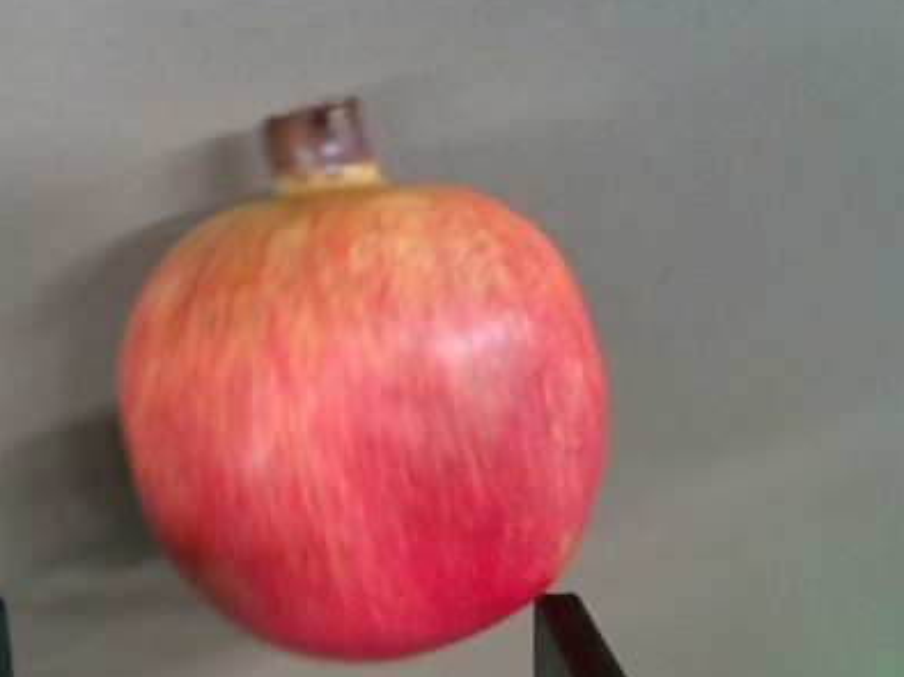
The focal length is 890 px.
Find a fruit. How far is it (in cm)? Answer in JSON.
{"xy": [363, 388], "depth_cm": 12.1}
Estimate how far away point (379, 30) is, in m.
0.170
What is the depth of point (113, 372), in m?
0.174
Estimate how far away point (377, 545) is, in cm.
12.4
